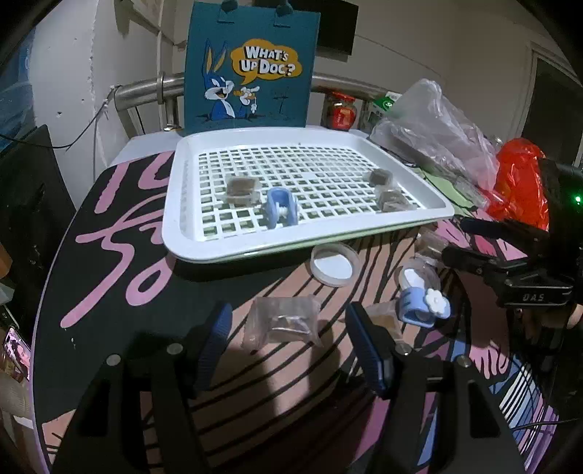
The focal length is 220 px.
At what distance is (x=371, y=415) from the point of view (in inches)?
3.96

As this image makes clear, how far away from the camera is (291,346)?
13.3cm

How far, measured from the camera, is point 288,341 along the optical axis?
0.443 feet

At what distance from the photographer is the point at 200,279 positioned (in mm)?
159

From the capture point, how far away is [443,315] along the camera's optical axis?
0.133 m

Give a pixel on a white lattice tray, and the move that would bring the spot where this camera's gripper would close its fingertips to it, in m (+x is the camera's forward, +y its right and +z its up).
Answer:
[175, 226], offset (0.014, -0.081, 0.049)

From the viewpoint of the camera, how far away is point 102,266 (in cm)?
14.8

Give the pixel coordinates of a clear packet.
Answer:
(284, 323)

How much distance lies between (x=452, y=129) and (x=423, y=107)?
0.078 metres

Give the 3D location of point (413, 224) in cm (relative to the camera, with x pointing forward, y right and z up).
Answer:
(19.2, 12.0, 2.1)

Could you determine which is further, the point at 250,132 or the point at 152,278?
the point at 250,132

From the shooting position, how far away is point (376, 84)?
1.477 metres

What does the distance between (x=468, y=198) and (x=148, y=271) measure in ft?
1.732

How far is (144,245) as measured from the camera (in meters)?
0.173

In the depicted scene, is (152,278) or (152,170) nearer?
(152,278)

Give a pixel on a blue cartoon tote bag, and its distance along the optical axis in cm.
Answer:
(251,69), 33.6 cm

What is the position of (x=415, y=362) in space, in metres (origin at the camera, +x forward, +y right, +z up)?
(0.064, 0.046, -0.043)

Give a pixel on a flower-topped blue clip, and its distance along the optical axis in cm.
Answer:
(423, 306), 13.7 cm

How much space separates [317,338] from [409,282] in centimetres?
10.3

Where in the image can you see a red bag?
[521,182]

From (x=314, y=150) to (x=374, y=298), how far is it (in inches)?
10.40

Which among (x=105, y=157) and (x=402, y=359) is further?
(x=105, y=157)
